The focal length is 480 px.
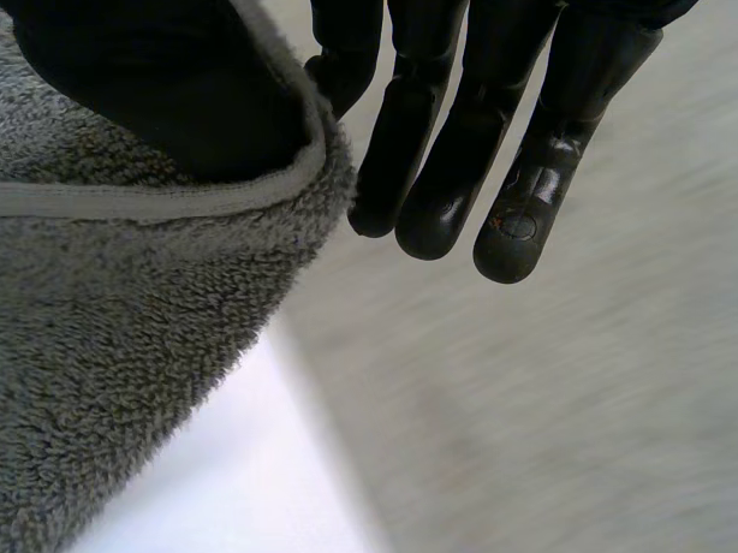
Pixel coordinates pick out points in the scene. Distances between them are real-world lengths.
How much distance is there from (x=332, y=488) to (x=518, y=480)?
0.708 feet

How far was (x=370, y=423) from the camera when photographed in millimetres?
610

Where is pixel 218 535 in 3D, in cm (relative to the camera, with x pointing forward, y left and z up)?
(40.8, 13.1, -22.5)

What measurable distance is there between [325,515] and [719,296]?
0.473 meters

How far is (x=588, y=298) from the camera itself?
1.718ft

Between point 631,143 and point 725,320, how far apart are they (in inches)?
8.03

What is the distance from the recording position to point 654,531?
50.0 cm

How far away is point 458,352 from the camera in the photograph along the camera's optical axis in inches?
22.54

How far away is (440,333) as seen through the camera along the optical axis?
1.904ft

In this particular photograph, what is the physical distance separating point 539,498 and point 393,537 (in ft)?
0.616

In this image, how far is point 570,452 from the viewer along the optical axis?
0.528 m

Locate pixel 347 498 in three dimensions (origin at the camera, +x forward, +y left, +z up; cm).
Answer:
(57.3, 2.6, -26.8)

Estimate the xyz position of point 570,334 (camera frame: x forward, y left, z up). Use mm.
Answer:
(530, -223, -65)

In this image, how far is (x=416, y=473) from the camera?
1.933 feet

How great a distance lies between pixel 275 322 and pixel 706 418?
493 millimetres

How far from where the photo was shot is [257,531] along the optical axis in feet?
1.444

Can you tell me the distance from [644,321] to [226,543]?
46.5cm

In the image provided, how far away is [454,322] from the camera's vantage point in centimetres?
57.5
